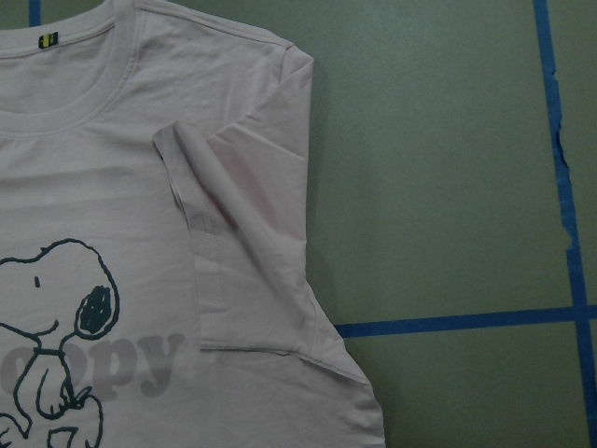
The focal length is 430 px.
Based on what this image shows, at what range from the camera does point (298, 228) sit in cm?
32.3

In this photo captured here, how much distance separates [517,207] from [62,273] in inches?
13.62

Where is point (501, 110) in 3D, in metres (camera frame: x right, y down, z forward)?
(0.151, -0.084, 0.322)

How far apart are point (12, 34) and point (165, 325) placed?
27.1cm

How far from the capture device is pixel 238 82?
0.338m

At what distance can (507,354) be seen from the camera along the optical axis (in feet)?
1.007

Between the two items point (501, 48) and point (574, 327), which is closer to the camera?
point (574, 327)

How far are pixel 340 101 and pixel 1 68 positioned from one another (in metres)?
0.279

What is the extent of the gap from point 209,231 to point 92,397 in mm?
150

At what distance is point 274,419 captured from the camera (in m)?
0.313

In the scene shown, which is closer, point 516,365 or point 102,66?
point 516,365

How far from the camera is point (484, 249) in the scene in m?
0.314

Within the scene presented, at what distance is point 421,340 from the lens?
0.312 m

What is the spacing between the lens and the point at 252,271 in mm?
324

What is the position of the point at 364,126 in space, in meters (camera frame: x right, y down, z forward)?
(0.049, -0.073, 0.329)

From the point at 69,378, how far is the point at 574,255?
0.383m

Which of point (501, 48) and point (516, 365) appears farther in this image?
point (501, 48)

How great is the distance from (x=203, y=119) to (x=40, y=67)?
5.64 inches

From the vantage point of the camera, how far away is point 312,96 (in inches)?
13.14

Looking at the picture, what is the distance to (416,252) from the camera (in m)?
0.318

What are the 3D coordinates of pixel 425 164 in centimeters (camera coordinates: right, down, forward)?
(9.4, -4.3, 32.3)
